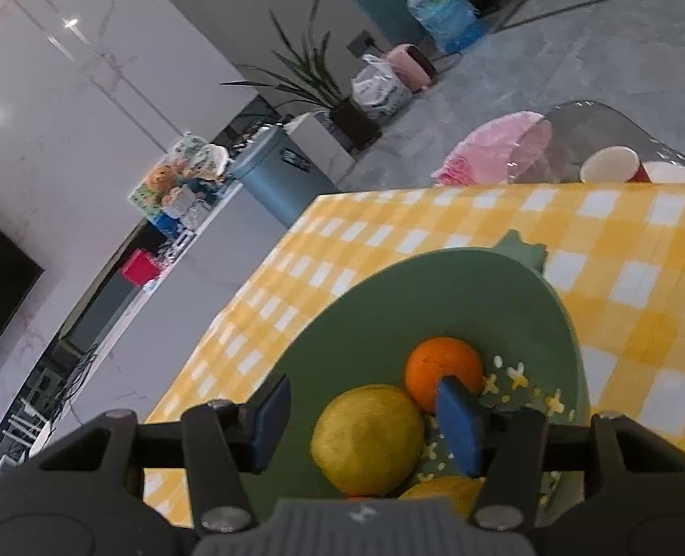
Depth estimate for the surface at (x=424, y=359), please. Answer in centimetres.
Approx. 24.8 cm
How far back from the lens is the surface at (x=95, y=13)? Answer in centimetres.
Approx. 154.9 cm
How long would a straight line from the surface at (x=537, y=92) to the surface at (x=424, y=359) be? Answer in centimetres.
Approx. 137.9 cm
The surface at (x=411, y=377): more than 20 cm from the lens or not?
Yes
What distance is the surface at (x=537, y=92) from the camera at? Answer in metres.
Approx. 1.322 m
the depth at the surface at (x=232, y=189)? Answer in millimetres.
Approx. 1748 mm
